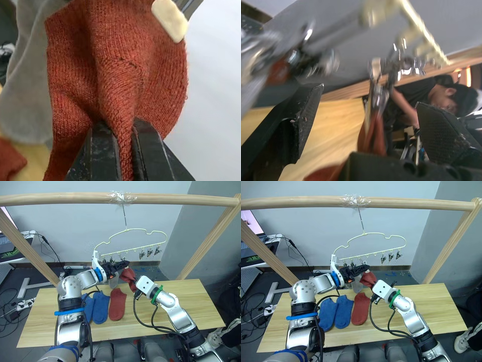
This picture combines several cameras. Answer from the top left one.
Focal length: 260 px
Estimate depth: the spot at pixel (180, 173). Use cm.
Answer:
6.8 cm
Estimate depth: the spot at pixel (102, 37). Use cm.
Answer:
9.8 cm
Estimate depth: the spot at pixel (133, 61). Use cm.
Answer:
9.6 cm
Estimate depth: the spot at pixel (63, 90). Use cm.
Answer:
10.3 cm
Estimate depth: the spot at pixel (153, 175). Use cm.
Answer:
6.5 cm
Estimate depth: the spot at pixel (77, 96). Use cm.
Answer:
10.0 cm
